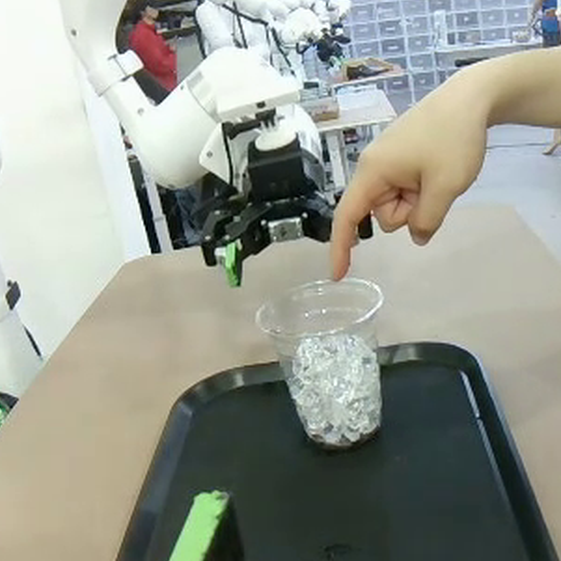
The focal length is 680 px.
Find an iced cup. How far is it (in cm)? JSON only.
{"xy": [319, 323], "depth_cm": 47.1}
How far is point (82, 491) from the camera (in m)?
0.474
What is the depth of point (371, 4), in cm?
555.5
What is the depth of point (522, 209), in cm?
392.5
